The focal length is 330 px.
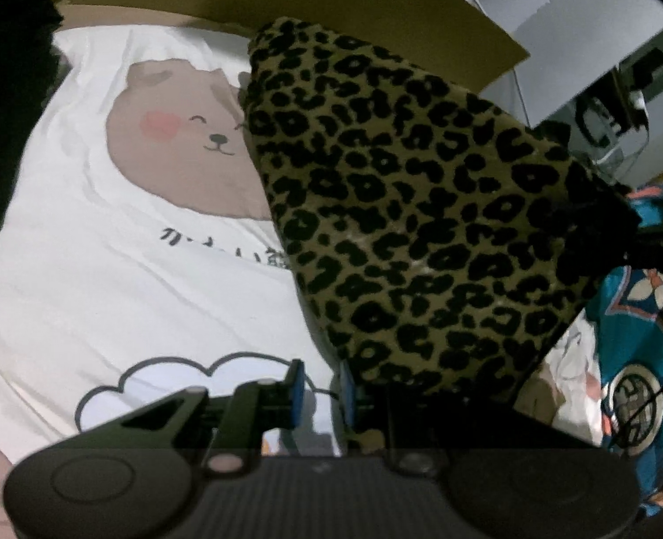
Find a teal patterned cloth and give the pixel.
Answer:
(638, 354)

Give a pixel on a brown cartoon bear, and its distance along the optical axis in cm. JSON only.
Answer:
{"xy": [178, 159], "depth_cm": 23.0}

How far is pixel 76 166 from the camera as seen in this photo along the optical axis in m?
0.181

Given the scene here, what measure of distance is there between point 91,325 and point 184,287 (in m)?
0.067

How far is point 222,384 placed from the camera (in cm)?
18.3

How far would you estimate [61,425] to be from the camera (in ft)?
0.410

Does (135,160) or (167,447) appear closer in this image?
(167,447)

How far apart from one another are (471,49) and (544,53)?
18.1 centimetres

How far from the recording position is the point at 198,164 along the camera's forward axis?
23.8cm

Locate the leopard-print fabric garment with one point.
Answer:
(413,226)

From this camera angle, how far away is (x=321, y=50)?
209 millimetres

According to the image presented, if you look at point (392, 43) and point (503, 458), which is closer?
point (503, 458)

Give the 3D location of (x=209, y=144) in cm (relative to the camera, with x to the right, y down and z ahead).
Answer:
(-10.2, -10.6, 25.0)

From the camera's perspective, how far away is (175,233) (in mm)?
205

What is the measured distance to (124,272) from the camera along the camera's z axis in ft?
0.589

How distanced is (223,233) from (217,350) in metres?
0.084

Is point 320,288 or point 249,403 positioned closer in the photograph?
point 249,403

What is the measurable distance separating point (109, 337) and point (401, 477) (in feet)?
0.597

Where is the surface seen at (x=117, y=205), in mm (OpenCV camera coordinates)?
(-147, -46, 190)

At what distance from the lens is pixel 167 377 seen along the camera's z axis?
0.169m
